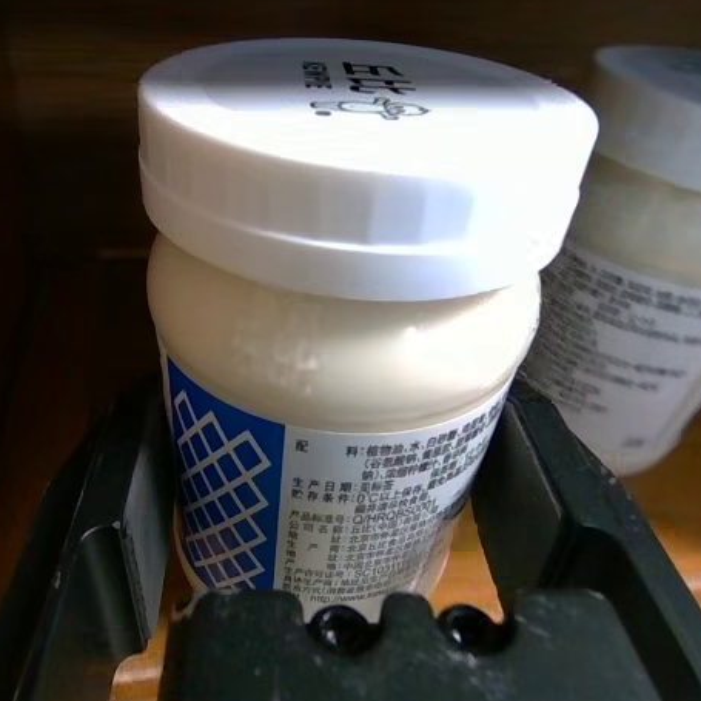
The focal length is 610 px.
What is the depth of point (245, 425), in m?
0.070
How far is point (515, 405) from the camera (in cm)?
8.6
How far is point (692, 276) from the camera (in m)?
0.115
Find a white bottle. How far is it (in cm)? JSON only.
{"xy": [361, 201], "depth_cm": 5.4}
